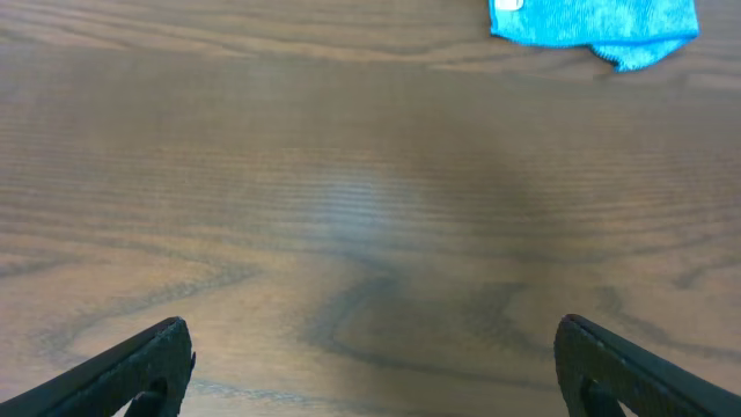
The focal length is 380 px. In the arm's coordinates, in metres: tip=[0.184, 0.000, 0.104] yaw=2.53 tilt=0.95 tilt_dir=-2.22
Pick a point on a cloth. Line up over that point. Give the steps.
Cloth: pixel (633, 30)
Spot straight below the gripper: (356, 384)
Error right in the picture ≈ 0.235 m
Error up in the picture ≈ 0.277 m
Picture right, in the arm's axes = (cos(yaw), sin(yaw)) = (cos(2.53), sin(2.53)) = (-0.819, 0.574)
Picture up, in the arm's axes = (-sin(yaw), cos(yaw)) = (-0.574, -0.819)
Move = error right × picture right + error up × picture up = 0.235 × (-0.819, 0.574) + 0.277 × (-0.574, -0.819) = (-0.351, -0.092) m
New position = tip + move = (0.184, 0.000) + (-0.351, -0.092) = (-0.167, -0.092) m
Length of the move = √((-0.351)² + (-0.092)²) = 0.363 m
Lined up already (within 0.02 m)? 0.363 ≥ 0.02, so no
